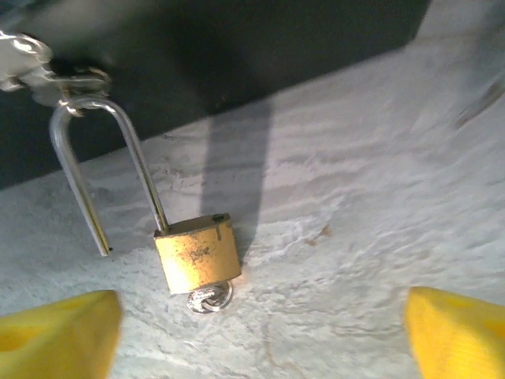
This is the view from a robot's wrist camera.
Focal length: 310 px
Q: Robot, how far forward along the approach axis is the padlock at x=198, y=253 from your fingertips?
Options: 5.1 centimetres | 2.7 centimetres
A: 2.7 centimetres
Q: Could you estimate how far the hasp at x=55, y=80 is from the fingertips of the gripper?
Options: 2.8 centimetres | 4.9 centimetres | 1.6 centimetres | 8.6 centimetres
A: 8.6 centimetres
Q: lateral offset of the padlock at x=198, y=253 from the gripper fingers?
Options: left 2.4 centimetres | right 2.4 centimetres
A: left 2.4 centimetres
